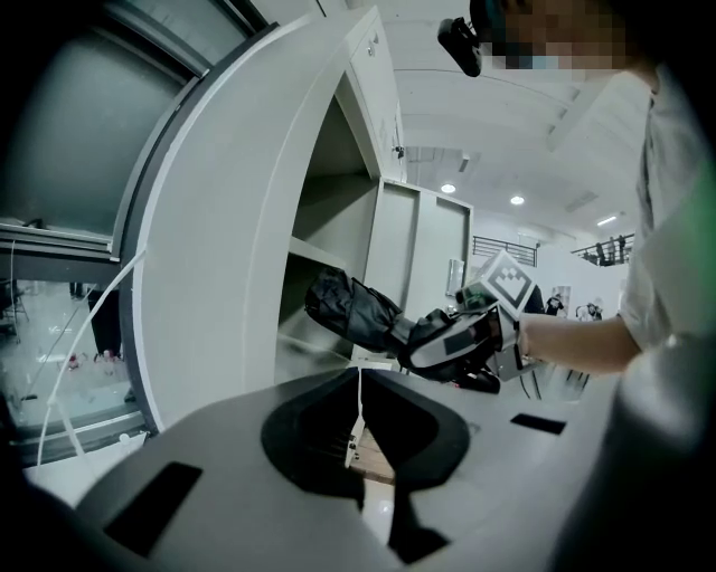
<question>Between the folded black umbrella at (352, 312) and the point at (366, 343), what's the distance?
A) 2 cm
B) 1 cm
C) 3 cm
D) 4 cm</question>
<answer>D</answer>
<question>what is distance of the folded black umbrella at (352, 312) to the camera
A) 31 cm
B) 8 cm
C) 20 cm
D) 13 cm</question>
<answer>C</answer>
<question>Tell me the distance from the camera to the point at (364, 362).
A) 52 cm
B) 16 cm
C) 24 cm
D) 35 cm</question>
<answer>D</answer>
